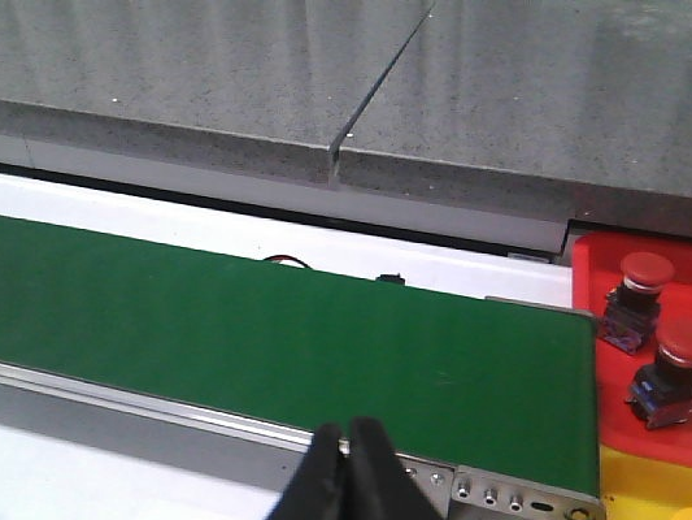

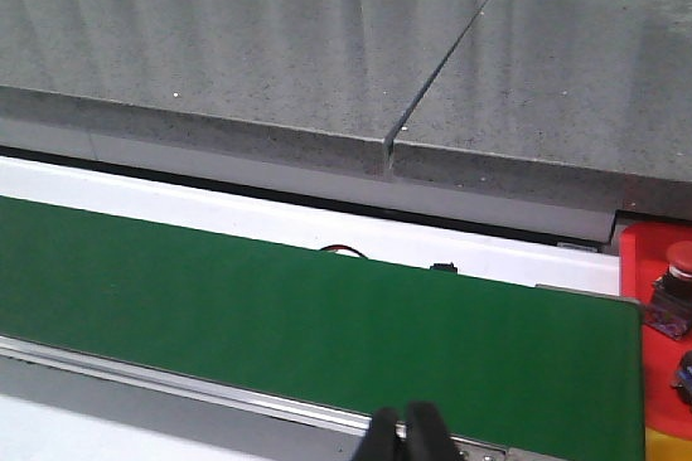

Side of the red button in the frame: right.
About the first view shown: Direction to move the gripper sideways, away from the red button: left.
